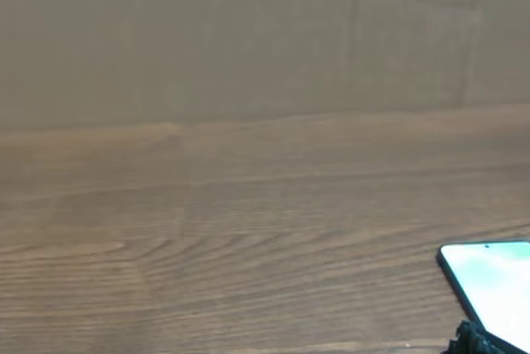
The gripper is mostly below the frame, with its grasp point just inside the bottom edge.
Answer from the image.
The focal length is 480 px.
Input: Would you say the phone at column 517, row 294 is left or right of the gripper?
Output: Right
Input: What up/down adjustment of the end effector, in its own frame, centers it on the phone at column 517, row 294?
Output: Down by 13.7 centimetres
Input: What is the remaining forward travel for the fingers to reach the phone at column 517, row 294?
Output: 18.2 centimetres
